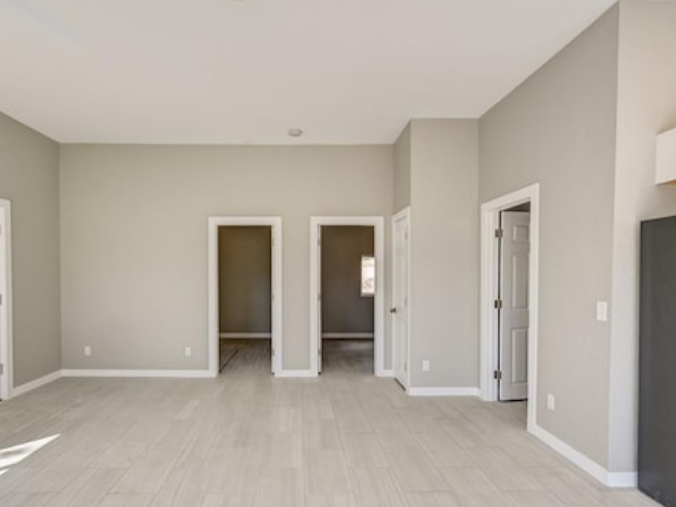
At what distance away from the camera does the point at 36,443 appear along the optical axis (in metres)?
3.04

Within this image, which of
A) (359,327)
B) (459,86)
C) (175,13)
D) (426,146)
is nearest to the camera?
(175,13)

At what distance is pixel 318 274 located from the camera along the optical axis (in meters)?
5.59

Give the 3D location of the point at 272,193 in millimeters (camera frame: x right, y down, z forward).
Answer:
(-901, -779, 5549)

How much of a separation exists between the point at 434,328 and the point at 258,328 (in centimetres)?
549

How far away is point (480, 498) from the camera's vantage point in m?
2.54

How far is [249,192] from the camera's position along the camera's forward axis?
18.1ft

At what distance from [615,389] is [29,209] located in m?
5.90

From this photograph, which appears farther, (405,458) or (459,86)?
(459,86)

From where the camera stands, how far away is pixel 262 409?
4.06m

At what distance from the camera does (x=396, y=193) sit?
5592 millimetres

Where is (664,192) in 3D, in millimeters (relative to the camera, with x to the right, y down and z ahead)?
(2031, -369, 2877)

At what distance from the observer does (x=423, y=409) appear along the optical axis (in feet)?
13.9

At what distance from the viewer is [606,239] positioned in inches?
114

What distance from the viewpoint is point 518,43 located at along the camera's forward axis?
10.9ft

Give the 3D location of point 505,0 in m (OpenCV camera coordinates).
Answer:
(1.01, -1.55, 2.81)

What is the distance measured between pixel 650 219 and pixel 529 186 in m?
1.11

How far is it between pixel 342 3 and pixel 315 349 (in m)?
3.99

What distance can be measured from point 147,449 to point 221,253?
22.4 ft

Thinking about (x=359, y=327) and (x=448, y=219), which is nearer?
(x=448, y=219)

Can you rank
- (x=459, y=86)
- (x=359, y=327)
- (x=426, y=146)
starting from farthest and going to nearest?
(x=359, y=327), (x=426, y=146), (x=459, y=86)

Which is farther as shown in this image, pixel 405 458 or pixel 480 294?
pixel 480 294

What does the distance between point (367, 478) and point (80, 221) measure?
4811mm
